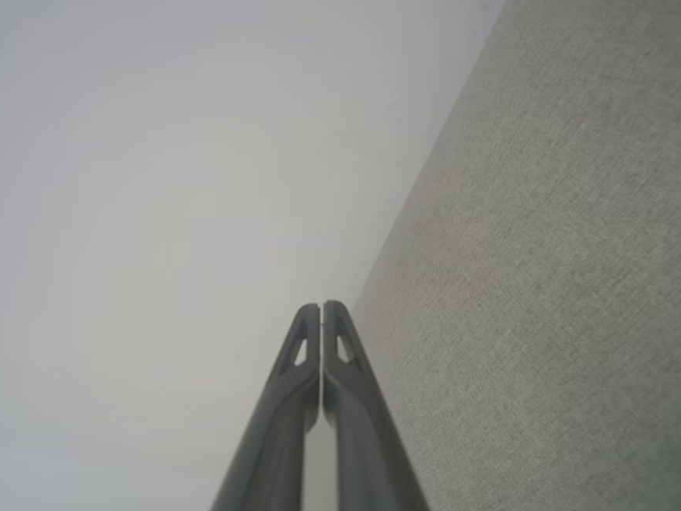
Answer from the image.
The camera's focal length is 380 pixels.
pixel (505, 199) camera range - 24 centimeters.
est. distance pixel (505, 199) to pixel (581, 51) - 9 centimeters.
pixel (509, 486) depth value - 19 centimeters.
